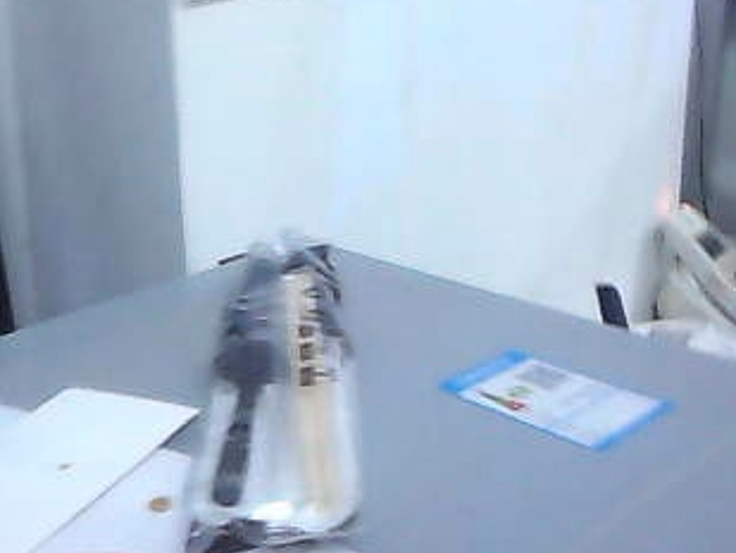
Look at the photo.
### Checking: how far is point (98, 220) from my camera right now?
(1) 101.4 cm
(2) 70.1 cm
2

### Checking: how far is point (725, 246) from my camera right now?
(1) 52.5 cm
(2) 26.6 cm
(3) 103.7 cm
(4) 204.8 cm
3

### Checking: how far is point (356, 227) from my camera right now?
(1) 74.8 cm
(2) 35.0 cm
(3) 16.4 cm
(4) 7.7 cm
1

### Checking: how far is point (458, 148) from my camera right now?
(1) 20.7 cm
(2) 81.4 cm
(3) 41.1 cm
2

### Checking: how far is point (256, 272) from my camera right now?
(1) 45.0 cm
(2) 24.8 cm
1

